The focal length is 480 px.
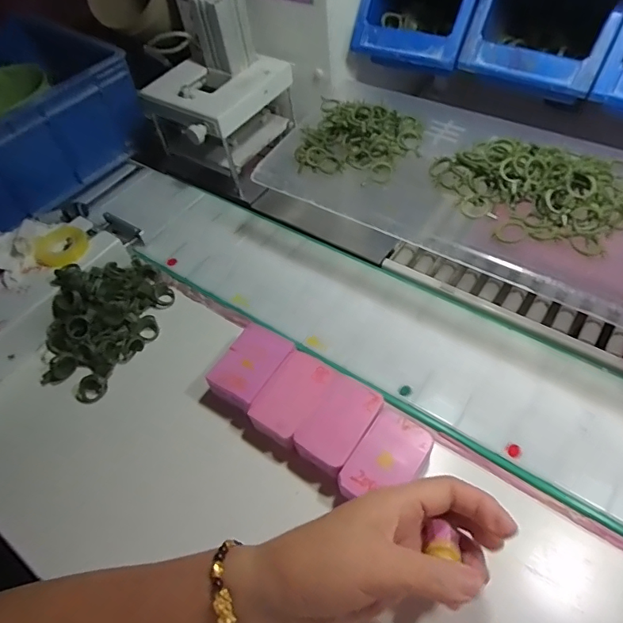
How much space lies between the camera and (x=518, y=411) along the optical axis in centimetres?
38.7

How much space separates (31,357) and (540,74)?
54.1cm

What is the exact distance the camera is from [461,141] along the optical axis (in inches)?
17.73

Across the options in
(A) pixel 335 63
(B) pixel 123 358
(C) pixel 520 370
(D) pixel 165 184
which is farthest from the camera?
(D) pixel 165 184

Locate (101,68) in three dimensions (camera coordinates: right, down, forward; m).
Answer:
(-0.249, -0.287, 0.573)

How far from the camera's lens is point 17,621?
0.275 m

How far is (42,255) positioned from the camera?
484 millimetres

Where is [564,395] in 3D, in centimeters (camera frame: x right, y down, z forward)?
(20.3, 6.8, 38.8)

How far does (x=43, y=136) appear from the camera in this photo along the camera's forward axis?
1.854 ft

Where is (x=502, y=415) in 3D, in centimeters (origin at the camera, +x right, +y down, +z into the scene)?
(15.2, 8.3, 38.7)

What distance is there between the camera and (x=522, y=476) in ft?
1.185

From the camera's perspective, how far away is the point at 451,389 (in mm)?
404

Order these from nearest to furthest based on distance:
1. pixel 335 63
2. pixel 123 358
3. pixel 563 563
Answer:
pixel 563 563
pixel 123 358
pixel 335 63

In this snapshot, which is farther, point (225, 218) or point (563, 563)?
point (225, 218)

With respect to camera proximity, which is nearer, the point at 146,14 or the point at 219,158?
the point at 219,158

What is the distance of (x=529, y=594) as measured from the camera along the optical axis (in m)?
0.314

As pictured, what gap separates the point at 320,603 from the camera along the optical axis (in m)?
0.244

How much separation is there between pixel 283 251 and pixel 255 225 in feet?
0.179

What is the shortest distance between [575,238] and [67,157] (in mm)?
592

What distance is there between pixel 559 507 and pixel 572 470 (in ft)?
0.095

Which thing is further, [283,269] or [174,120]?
[174,120]

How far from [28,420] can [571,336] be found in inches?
19.44

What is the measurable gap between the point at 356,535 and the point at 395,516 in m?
0.027
